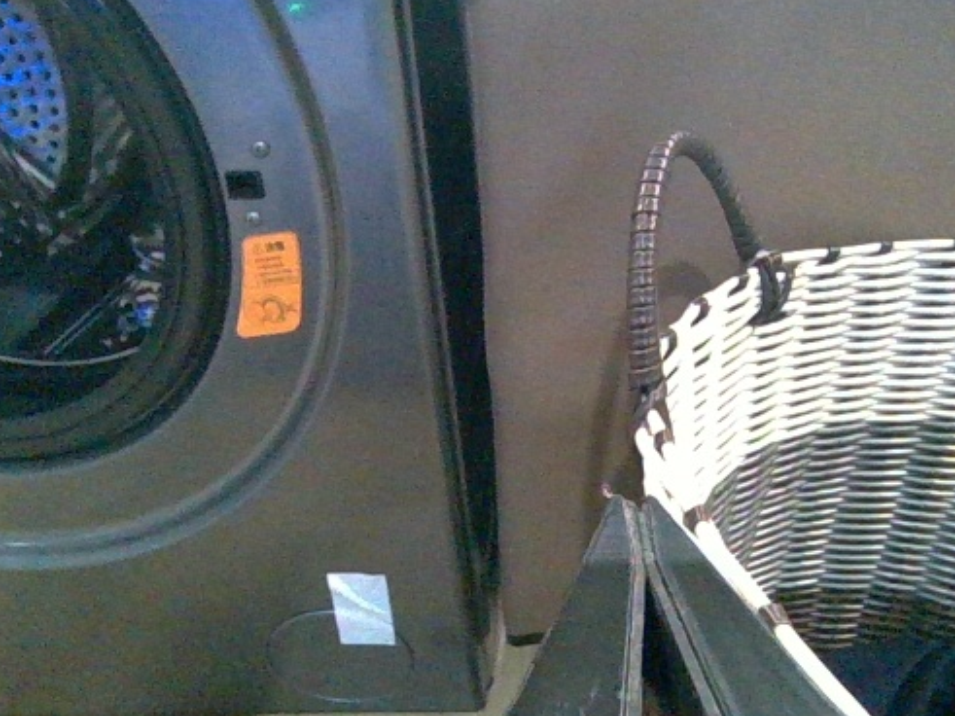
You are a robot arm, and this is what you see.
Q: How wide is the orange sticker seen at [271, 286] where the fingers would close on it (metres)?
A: 0.033 metres
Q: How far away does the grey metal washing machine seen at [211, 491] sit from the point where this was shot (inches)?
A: Approximately 20.0 inches.
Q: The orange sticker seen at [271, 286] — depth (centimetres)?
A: I'd say 43.0 centimetres.
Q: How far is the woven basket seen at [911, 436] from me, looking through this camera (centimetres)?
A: About 47.4 centimetres.
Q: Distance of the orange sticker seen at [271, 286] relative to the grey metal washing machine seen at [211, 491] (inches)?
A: Just about 6.5 inches.
